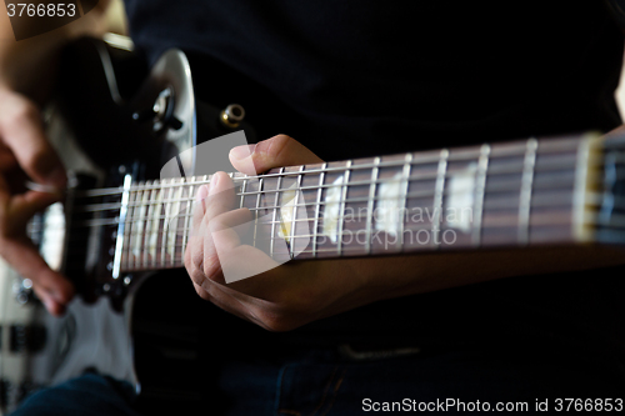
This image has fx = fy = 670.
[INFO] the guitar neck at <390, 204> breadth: 4.7 centimeters.
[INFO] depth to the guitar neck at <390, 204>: 34.2 centimeters.
